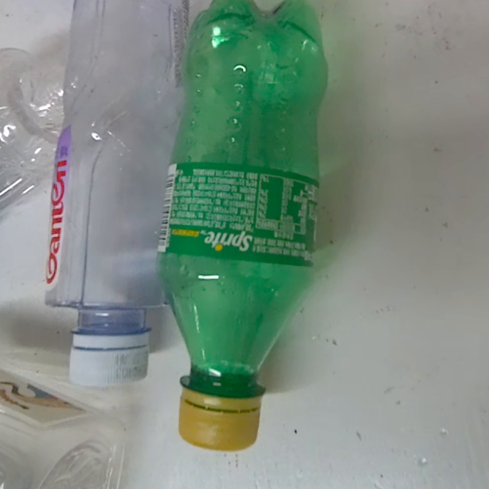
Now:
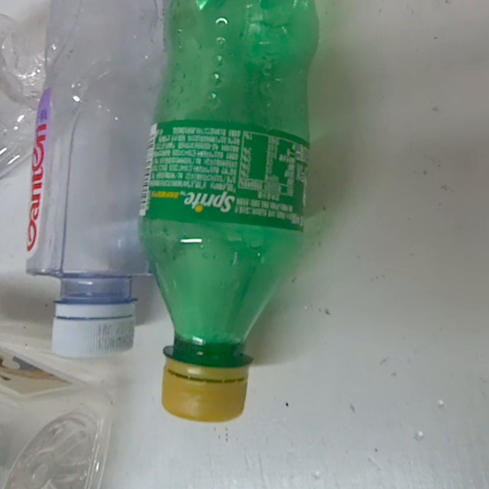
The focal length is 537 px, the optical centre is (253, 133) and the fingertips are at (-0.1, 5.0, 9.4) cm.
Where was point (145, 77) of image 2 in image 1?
[161, 115]
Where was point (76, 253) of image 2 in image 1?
[95, 286]
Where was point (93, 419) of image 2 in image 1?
[107, 446]
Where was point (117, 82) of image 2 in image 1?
[134, 120]
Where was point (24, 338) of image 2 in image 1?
[36, 365]
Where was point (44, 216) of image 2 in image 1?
[64, 250]
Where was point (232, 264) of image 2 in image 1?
[248, 298]
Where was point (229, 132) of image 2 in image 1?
[247, 175]
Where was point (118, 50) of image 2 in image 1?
[135, 89]
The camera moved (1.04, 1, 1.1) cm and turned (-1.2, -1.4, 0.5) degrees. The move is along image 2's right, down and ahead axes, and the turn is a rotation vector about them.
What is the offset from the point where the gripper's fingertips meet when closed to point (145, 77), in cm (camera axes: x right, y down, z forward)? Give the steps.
Same point in image 1: (161, 115)
Lens distortion: small
Without the rotation = (161, 115) rotated by (1.2, 1.4, -0.5) degrees = (174, 105)
Parallax in x = 174 − 145 = 29 px
Pixels from centre = 174 − 253 = -79 px
Depth = (focal length × move right − pixels from centre × move ahead) / parallax = (537 × 1.04 − (-79) × 1.1) / 29 = (558.48 − (-86.9)) / 29 = 645.38 / 29 = 22.3 cm
Right of the camera = (x − centre x) × depth / focal length = (145 − 253) × 22.3 / 537 = -4.5 cm
Down from the camera = (y − centre y) × depth / focal length = (77 − 133) × 22.3 / 537 = -2.3 cm
From the fingertips = (right, down, depth) − fingertips = (-4.5, -2.3, 22.3) − (-0.1, 5.0, 9.4) = (-4.4, -7.3, 12.9) cm
Between the fingers? no
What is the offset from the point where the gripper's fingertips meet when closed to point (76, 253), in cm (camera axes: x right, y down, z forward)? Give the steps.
Same point in image 1: (95, 286)
Lens distortion: small
Without the rotation = (95, 286) rotated by (1.2, 1.4, -0.5) degrees = (111, 274)
Parallax in x = 111 − 76 = 35 px
Pixels from centre = 111 − 253 = -142 px
Depth = (focal length × move right − pixels from centre × move ahead) / parallax = (537 × 1.04 − (-142) × 1.1) / 35 = (558.48 − (-156.2)) / 35 = 714.68 / 35 = 20.4 cm
Right of the camera ≈ -6.8 cm
Down from the camera ≈ 4.3 cm
From the fingertips = (right, down, depth) − fingertips = (-6.8, 4.3, 20.4) − (-0.1, 5.0, 9.4) = (-6.7, -0.7, 11.0) cm
Between the fingers? no
